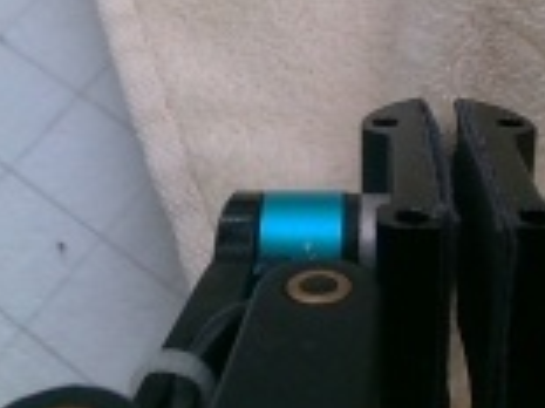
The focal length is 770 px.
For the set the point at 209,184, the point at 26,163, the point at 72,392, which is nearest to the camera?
the point at 72,392

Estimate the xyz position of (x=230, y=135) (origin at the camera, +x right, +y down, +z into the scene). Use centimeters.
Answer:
(-0.7, -1.2, 13.9)

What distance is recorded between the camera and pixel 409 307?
0.261ft

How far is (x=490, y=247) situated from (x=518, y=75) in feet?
0.17

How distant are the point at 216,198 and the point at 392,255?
55 mm

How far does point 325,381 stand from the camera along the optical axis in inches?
2.42

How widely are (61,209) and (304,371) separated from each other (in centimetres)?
9.4

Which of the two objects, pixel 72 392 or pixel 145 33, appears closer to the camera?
pixel 72 392

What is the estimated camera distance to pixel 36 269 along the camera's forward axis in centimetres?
14.3

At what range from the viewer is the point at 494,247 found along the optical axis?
0.261ft

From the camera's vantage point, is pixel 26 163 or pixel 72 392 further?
pixel 26 163

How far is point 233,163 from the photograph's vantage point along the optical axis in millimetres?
134

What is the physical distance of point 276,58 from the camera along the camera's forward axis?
15.2 cm

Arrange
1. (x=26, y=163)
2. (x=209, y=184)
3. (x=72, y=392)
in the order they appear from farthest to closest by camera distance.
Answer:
1. (x=26, y=163)
2. (x=209, y=184)
3. (x=72, y=392)

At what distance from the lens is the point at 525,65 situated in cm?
12.3

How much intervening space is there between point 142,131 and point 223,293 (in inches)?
2.63

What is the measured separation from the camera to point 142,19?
15.6cm

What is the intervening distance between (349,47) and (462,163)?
61 millimetres

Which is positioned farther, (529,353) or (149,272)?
(149,272)

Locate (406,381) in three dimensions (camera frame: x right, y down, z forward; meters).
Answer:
(0.014, 0.019, 0.082)

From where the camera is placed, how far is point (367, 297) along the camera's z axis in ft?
0.23

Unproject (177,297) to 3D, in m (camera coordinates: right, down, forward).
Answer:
(-0.016, 0.016, 0.137)

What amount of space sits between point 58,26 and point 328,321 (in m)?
0.12
